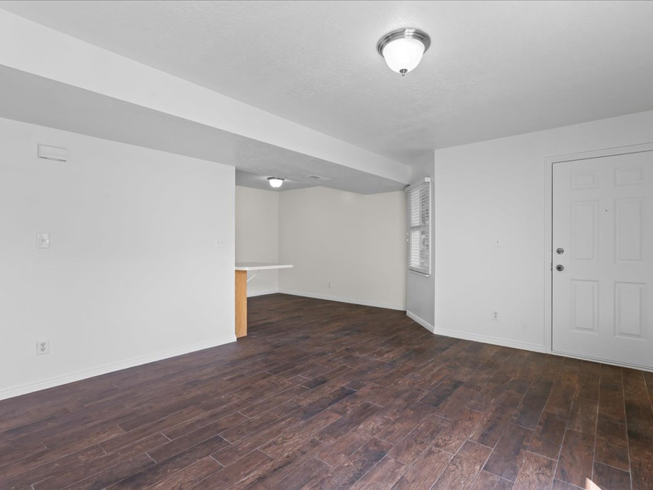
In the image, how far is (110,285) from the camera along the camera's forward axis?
342 centimetres

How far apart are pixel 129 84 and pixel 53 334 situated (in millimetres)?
2252

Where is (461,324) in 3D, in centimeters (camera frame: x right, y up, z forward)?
(177, -104, 436)

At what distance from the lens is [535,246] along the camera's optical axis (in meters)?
3.81

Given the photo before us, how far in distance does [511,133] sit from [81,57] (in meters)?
4.01

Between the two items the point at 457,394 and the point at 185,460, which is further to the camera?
the point at 457,394

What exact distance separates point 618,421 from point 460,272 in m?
2.27

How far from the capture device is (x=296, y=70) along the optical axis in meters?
2.49

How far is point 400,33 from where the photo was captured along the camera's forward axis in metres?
2.01

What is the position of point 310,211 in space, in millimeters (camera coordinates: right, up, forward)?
(-340, 751, 7780)

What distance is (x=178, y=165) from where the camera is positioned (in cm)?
390

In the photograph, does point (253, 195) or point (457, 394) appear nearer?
point (457, 394)

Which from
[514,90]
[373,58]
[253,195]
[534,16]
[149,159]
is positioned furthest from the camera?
[253,195]

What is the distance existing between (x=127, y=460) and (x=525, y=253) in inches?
161

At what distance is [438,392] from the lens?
2.82m

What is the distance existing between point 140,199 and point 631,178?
196 inches

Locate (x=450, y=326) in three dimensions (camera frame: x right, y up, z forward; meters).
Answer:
(1.66, -1.08, 4.45)

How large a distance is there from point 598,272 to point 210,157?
14.5 ft

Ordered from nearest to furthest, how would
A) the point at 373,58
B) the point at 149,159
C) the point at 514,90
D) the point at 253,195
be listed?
the point at 373,58
the point at 514,90
the point at 149,159
the point at 253,195

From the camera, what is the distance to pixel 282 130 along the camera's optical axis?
3.41 m

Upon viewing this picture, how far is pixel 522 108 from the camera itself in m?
3.11

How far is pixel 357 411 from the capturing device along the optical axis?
2540 millimetres
